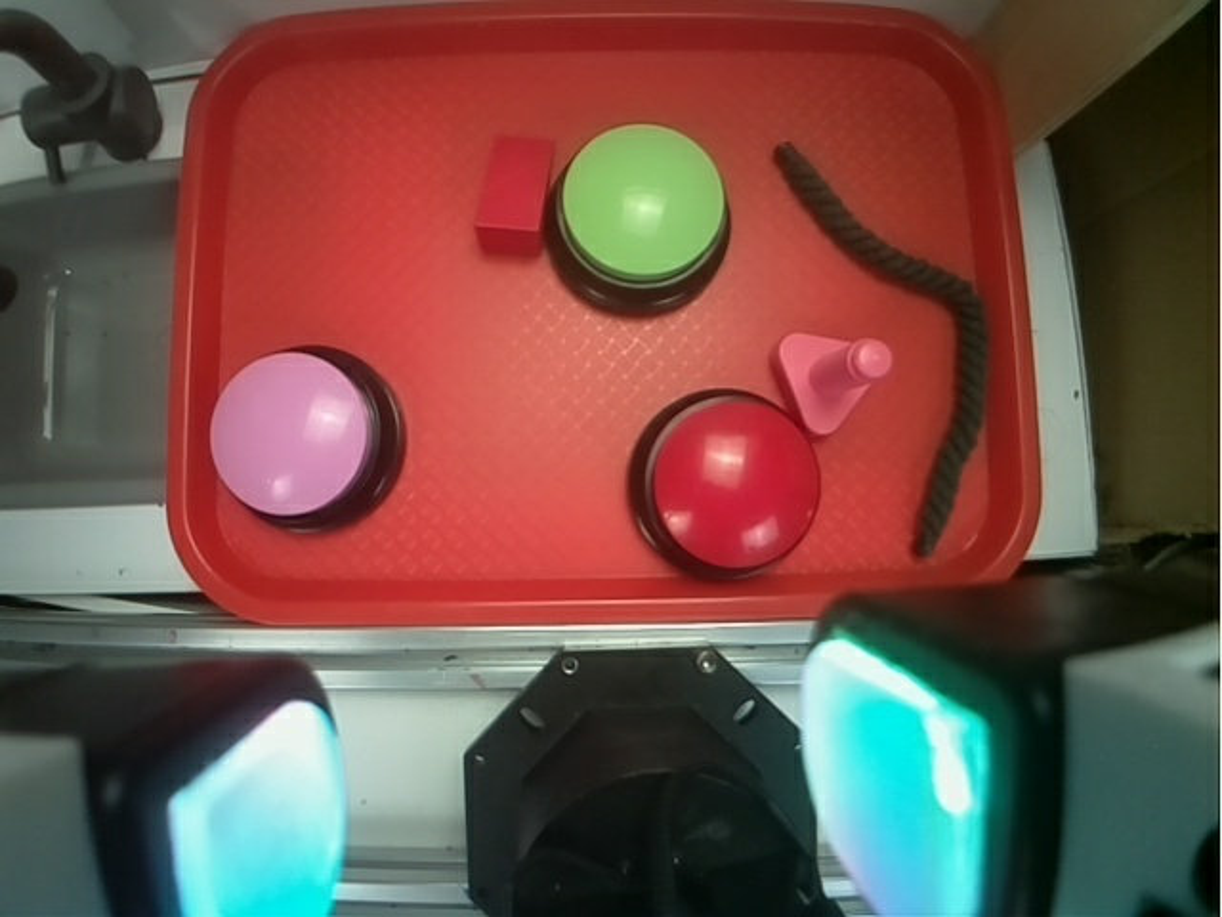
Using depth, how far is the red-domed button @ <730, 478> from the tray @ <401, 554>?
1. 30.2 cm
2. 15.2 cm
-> 2
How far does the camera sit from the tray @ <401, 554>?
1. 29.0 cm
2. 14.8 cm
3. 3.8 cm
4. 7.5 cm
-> 1
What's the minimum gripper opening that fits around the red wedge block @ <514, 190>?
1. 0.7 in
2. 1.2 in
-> 2
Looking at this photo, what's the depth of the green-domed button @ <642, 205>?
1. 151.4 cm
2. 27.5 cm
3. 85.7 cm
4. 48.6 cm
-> 2
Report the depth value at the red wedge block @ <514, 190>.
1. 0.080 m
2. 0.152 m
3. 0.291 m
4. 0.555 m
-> 3
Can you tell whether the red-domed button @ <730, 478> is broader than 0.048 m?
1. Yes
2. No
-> 1
